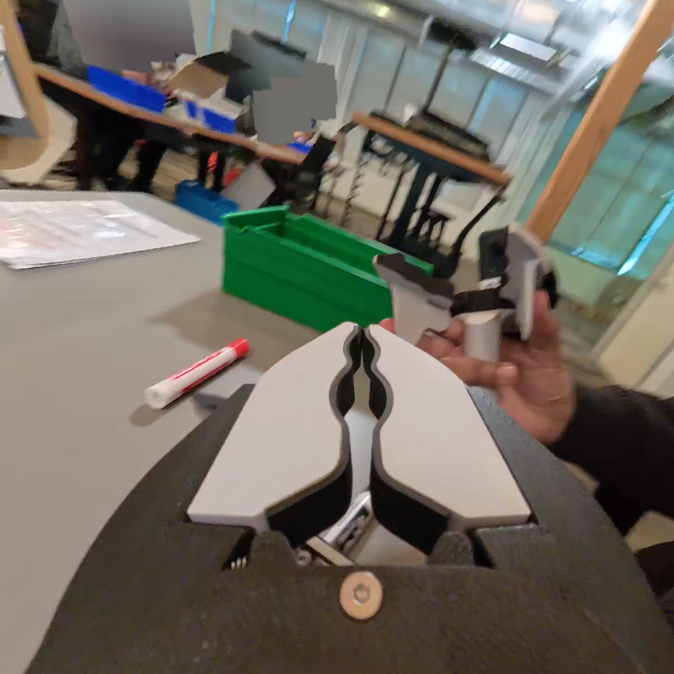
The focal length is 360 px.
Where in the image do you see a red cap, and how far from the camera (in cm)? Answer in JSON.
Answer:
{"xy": [241, 347], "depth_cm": 37.9}

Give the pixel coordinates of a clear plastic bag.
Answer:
[57,226]

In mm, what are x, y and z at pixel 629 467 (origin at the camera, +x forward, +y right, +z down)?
(277, 249, 111)

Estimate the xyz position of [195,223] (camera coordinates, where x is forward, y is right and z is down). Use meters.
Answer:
(0.733, -0.271, -0.217)

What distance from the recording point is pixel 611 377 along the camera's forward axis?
3.126m

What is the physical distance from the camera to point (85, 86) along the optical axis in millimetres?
2042

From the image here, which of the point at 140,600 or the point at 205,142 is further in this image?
the point at 205,142

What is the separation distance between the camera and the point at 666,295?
113.15 inches

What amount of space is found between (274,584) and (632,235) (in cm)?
549.2

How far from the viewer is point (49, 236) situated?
19.32 inches

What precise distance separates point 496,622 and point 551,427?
0.291 metres

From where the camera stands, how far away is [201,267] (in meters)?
0.564

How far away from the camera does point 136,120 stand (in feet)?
6.972

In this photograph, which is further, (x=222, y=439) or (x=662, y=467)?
(x=662, y=467)

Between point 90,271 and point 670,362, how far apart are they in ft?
11.244

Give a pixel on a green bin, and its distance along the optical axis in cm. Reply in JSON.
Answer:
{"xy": [301, 267], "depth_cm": 45.7}

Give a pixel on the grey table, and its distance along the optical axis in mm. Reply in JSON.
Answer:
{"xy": [57, 364], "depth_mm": 304}

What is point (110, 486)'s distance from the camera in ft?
0.747

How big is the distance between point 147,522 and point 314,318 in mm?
427

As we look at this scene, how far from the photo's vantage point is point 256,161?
3.113m

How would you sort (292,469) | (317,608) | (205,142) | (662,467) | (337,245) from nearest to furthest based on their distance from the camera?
1. (317,608)
2. (292,469)
3. (662,467)
4. (337,245)
5. (205,142)
